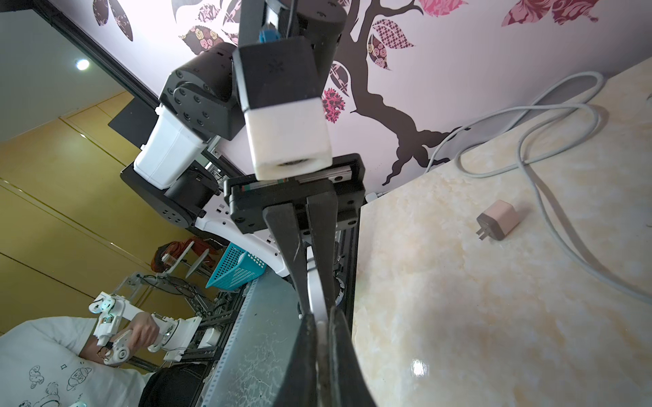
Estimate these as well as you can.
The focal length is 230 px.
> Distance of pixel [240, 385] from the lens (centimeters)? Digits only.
57.2
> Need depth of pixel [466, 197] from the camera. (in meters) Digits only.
0.448
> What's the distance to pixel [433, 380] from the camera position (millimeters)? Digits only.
307
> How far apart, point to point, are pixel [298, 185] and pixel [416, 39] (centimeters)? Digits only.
47.2
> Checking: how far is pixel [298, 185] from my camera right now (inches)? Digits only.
6.2
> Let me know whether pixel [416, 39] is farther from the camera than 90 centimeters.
no
